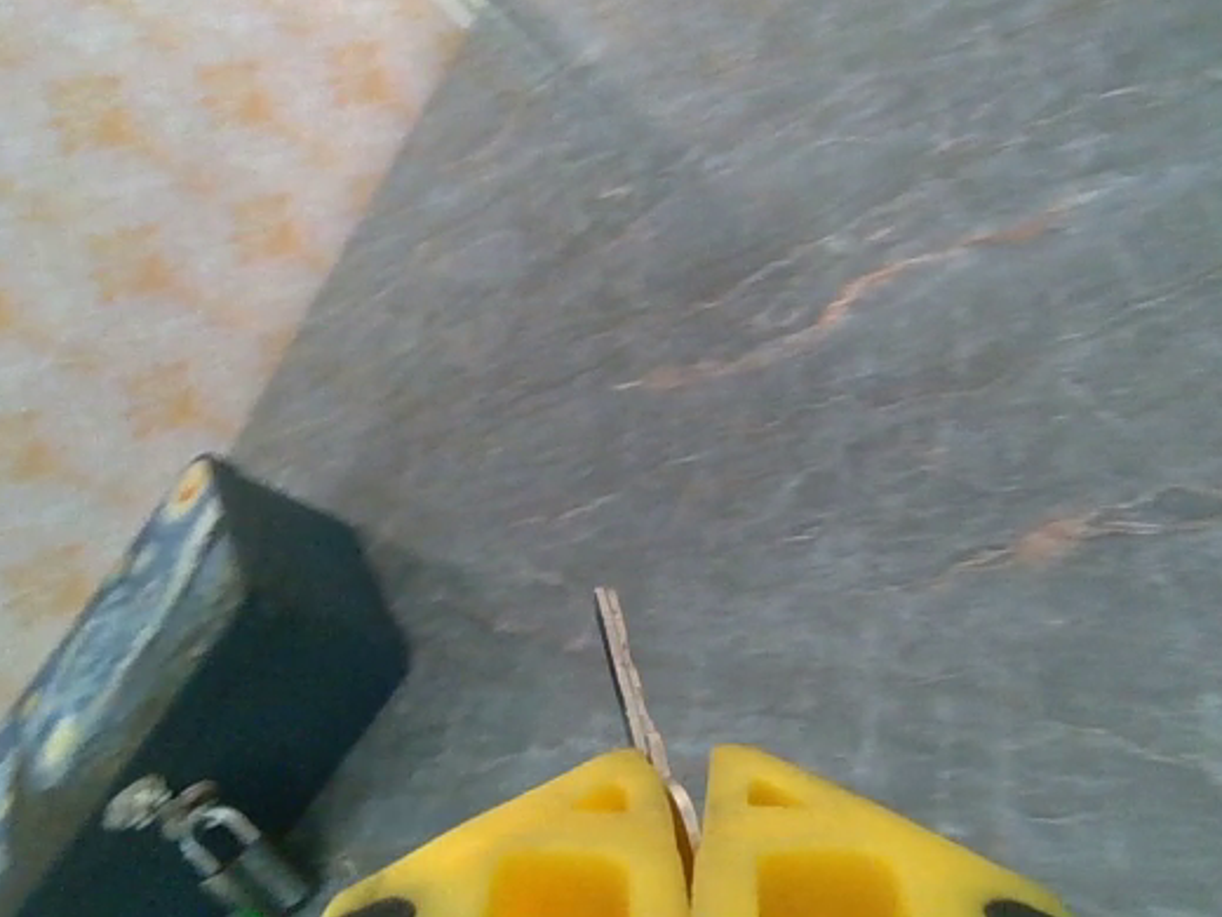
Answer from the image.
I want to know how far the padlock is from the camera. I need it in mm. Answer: ~333 mm
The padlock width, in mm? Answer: ~29 mm
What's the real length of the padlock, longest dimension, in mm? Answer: ~51 mm
